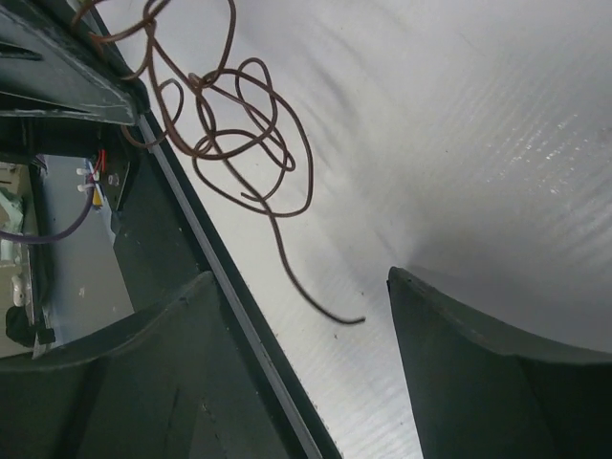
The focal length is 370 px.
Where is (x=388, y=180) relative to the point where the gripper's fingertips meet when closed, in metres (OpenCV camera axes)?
(0.036, -0.041, 0.009)

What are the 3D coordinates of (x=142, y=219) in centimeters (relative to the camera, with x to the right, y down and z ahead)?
(-15.7, -1.4, 35.3)

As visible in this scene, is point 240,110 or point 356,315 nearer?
point 356,315

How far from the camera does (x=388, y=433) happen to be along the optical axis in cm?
16.3

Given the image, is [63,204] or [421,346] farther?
[63,204]

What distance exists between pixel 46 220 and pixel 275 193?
0.684 m

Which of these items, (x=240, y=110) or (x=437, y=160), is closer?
(x=437, y=160)

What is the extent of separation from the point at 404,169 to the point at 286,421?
0.157 m

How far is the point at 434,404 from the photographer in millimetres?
101

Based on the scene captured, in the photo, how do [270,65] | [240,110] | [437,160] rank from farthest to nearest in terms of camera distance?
[240,110], [270,65], [437,160]

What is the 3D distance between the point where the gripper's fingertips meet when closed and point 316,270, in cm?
4.3

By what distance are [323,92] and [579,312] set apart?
13.9 cm

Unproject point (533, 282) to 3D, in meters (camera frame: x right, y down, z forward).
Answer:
(0.073, 0.016, 0.119)

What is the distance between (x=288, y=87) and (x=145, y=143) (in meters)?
0.199

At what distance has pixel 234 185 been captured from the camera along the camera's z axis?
243mm

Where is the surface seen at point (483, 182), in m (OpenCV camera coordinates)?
(0.062, -0.018, 0.130)

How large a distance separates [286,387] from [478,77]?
0.181 meters

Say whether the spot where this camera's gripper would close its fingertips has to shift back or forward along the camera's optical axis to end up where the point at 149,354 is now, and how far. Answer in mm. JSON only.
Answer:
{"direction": "back", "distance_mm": 65}

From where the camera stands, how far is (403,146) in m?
0.153

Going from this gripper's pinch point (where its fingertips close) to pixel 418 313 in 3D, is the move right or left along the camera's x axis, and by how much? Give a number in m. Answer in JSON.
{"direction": "right", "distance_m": 0.036}

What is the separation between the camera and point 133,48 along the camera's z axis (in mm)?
365

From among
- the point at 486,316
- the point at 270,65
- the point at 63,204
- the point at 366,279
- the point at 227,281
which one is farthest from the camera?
the point at 63,204

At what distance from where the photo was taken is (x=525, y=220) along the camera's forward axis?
0.121 meters

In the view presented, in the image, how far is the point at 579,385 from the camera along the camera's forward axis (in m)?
0.047

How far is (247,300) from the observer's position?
0.239m

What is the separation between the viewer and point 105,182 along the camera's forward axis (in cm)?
40.4

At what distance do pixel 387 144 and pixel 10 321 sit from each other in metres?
2.697
